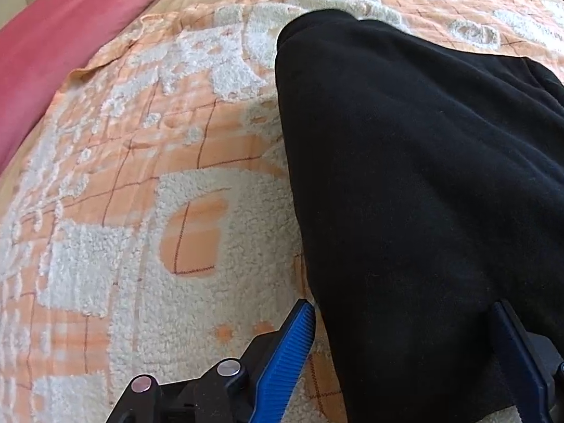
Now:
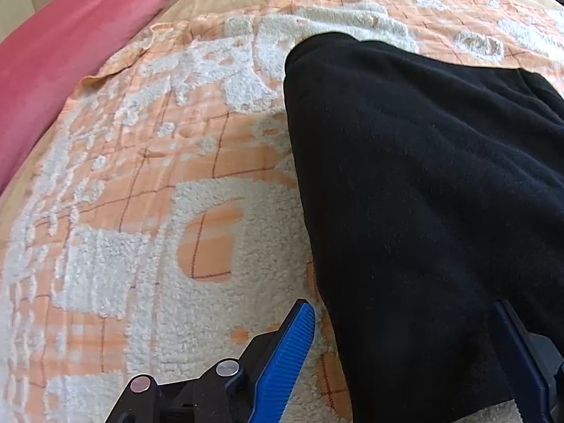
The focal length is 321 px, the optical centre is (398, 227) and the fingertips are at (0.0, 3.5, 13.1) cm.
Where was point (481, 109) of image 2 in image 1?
[488, 97]
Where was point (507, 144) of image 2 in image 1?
[517, 136]
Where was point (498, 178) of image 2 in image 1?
[510, 172]
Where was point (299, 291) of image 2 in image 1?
[286, 287]
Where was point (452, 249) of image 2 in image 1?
[458, 246]
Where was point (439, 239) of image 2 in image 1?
[445, 234]
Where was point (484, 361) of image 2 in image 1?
[484, 366]
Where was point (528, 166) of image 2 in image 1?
[539, 161]
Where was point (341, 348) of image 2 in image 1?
[334, 349]
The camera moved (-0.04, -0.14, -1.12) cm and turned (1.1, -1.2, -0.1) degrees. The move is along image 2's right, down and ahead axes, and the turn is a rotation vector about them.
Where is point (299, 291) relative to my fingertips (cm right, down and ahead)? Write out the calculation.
Match in image 1: (286, 287)
Lens distortion: small
Corrected for the turn = (286, 287) rotated by (-1.1, 1.2, 0.1) degrees = (293, 293)
Shift in x = 293 - 299 = -6 px, too small to triangulate
Estimated depth ≈ 16.9 cm
Right of the camera ≈ -5.5 cm
Down from the camera ≈ 3.6 cm
From the fingertips = (right, down, depth) - fingertips = (-5.5, 3.6, 16.9) - (0.0, 3.5, 13.1) = (-5.5, 0.1, 3.8) cm
Between the fingers? no
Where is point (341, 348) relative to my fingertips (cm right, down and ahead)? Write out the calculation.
Match in image 1: (334, 349)
Lens distortion: small
Corrected for the turn = (334, 349) rotated by (-1.1, 1.2, 0.1) degrees = (340, 355)
Shift in y = 355 - 348 = 7 px, too small to triangulate
Estimated depth ≈ 12.3 cm
Right of the camera ≈ -2.4 cm
Down from the camera ≈ 5.0 cm
From the fingertips = (right, down, depth) - fingertips = (-2.4, 5.0, 12.3) - (0.0, 3.5, 13.1) = (-2.4, 1.5, -0.8) cm
Between the fingers? maybe
